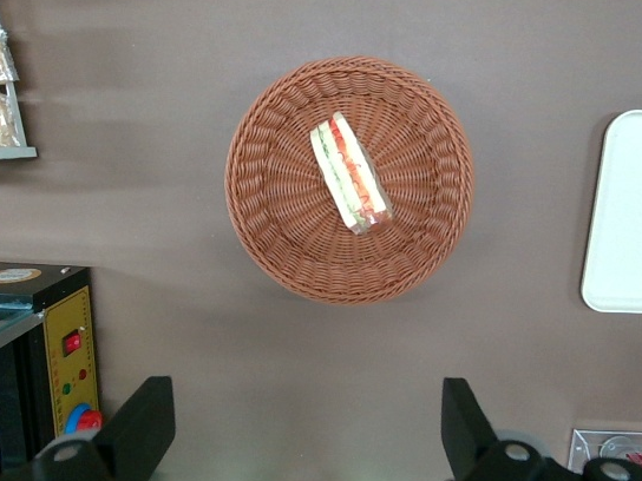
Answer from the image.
**Need to know if pixel column 274, row 478 is further from the camera than pixel column 480, row 226.**
yes

**Does pixel column 394, row 436 or pixel column 555, row 43 sit farther from the camera? Answer in a sentence.**
It's pixel column 394, row 436.

**Pixel column 44, row 100 is how far from the camera? Use cm. Tell me briefly.**
60.2 cm.

**Report the depth value at pixel column 411, row 123. Use cm. Tell me briefly.**
55.8 cm from the camera.

**How far is pixel column 323, row 255 from where the picture was taken? Use cm. Answer in a sentence.**
The camera is 60.6 cm from pixel column 323, row 255.

